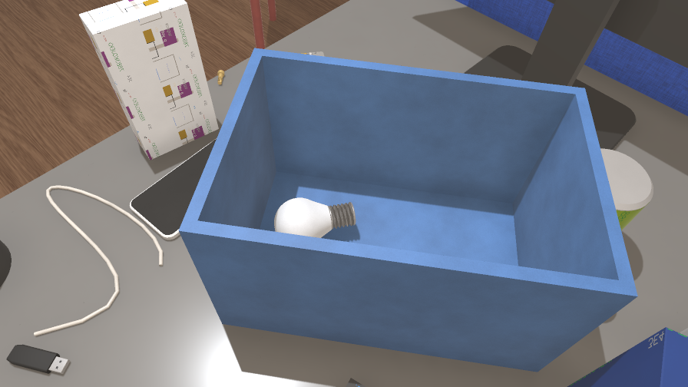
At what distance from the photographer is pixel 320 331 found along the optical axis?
425 millimetres

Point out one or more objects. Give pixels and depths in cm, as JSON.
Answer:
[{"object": "bulb", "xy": [312, 217], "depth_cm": 46.3}, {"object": "box", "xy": [153, 71], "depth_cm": 48.4}, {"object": "plug", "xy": [38, 359], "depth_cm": 41.3}]

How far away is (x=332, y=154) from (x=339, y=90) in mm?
94

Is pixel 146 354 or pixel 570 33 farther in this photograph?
pixel 570 33

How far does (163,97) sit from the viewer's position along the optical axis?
0.514m

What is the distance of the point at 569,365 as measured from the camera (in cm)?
43.7

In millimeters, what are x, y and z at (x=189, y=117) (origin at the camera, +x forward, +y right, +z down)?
(555, -185, -90)

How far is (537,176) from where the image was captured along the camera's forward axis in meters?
0.474

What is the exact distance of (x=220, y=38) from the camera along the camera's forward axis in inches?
67.17

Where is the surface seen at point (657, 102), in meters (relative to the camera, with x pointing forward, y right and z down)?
(0.662, 0.447, -0.130)

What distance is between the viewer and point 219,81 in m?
0.641

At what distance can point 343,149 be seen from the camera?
1.666ft

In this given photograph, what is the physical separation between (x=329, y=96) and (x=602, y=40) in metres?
0.460

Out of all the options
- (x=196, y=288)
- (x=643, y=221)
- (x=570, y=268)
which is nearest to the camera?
(x=570, y=268)

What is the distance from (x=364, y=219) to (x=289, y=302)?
6.57 inches

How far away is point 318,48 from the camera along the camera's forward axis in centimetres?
70.4

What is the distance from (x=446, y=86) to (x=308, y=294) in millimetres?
221

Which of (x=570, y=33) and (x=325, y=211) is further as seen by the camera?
(x=570, y=33)
